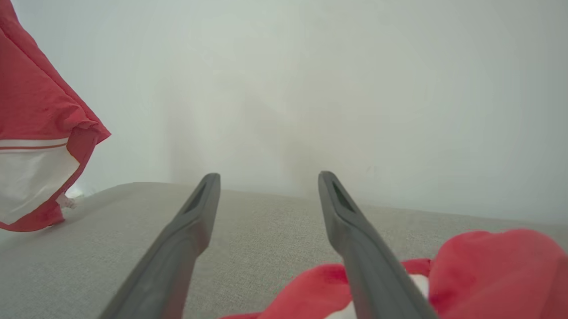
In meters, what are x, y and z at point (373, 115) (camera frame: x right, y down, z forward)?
(0.167, -0.080, 0.459)

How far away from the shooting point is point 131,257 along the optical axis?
26.0 centimetres

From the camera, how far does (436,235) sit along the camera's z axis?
0.873 ft

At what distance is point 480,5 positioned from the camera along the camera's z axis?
0.357m

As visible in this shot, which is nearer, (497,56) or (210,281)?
(210,281)

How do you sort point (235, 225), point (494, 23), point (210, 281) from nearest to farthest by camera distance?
point (210, 281) < point (235, 225) < point (494, 23)

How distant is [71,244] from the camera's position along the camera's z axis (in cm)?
29.7

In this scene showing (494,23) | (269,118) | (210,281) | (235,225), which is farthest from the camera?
(269,118)

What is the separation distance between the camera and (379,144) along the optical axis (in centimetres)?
46.7

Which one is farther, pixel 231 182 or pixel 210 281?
pixel 231 182

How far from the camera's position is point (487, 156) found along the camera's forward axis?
40.1 centimetres

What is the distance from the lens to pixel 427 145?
435 mm

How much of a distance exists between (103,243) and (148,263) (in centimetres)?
30.6

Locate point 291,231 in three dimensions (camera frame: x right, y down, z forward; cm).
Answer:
(1.0, 8.6, 28.6)

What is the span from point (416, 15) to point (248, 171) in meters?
0.448

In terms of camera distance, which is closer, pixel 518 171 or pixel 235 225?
pixel 235 225

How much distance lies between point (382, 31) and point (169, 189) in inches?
18.09

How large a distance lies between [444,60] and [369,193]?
26.3 cm

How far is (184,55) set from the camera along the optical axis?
59.6 centimetres

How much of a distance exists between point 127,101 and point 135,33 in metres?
0.195

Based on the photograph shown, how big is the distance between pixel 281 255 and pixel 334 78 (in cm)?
34.8

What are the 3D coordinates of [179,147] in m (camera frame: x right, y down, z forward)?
(-0.295, -0.034, 0.692)

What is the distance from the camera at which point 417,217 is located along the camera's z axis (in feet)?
1.000
